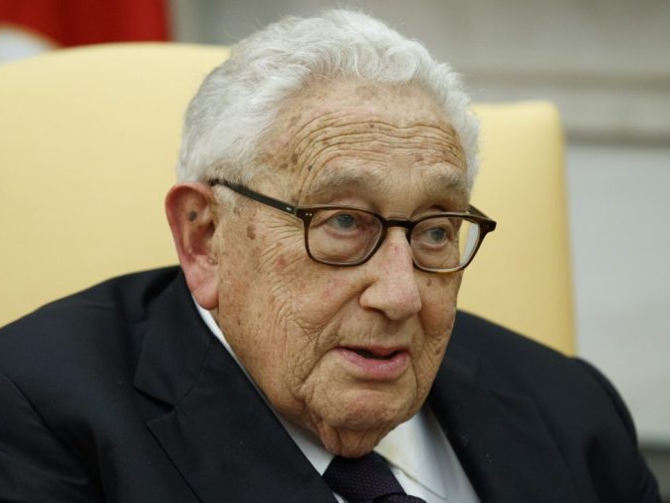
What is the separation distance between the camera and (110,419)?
412cm

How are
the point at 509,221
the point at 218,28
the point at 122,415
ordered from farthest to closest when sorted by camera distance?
the point at 218,28 > the point at 509,221 > the point at 122,415

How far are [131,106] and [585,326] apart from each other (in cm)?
381

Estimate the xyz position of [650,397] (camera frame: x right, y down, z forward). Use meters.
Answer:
(1.18, 0.55, 9.15)

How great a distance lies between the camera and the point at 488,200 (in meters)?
5.91

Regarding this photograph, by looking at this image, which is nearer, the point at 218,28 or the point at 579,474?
the point at 579,474

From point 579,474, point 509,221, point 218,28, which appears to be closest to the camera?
point 579,474

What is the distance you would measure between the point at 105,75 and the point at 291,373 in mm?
1608

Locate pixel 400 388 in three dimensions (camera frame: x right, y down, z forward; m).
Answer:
(0.11, 0.24, 4.27)

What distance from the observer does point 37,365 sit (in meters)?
4.21

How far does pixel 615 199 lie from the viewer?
912cm

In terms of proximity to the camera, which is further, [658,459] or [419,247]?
[658,459]

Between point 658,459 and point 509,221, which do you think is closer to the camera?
point 509,221

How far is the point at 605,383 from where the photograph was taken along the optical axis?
18.3ft

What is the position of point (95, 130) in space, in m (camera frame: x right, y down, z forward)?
(-0.54, -0.27, 5.48)

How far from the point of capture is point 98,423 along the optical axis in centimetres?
410

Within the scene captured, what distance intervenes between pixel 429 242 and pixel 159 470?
2.15ft

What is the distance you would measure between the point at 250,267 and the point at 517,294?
1.70 m

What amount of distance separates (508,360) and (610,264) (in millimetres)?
3797

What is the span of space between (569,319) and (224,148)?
6.26 feet

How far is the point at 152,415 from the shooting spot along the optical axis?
4288mm

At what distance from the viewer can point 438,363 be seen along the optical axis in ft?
14.7

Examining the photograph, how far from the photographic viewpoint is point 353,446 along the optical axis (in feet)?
14.4
